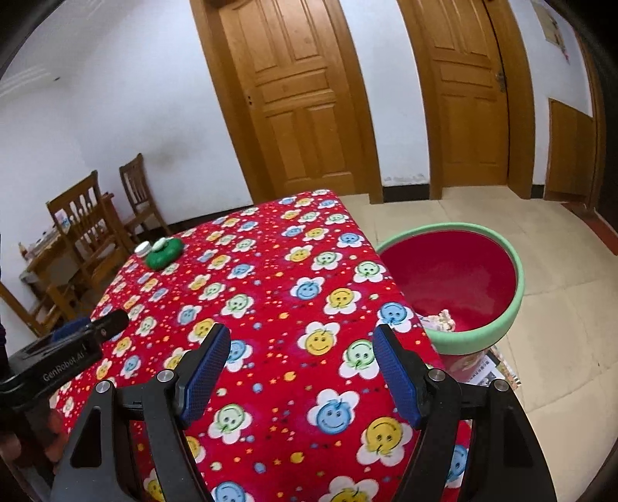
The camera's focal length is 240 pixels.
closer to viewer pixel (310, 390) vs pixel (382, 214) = Pixel (310, 390).
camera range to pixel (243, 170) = 1.65m.
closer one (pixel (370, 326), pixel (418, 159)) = Pixel (370, 326).
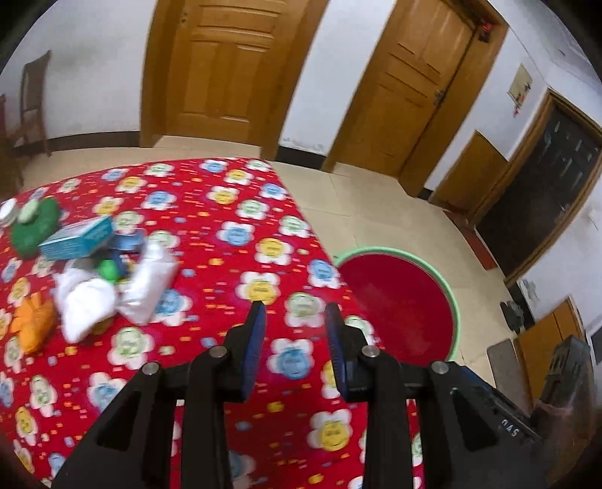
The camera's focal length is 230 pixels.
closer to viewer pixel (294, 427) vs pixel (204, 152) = Pixel (294, 427).
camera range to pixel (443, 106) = 1.41m.
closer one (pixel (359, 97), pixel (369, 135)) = Pixel (359, 97).
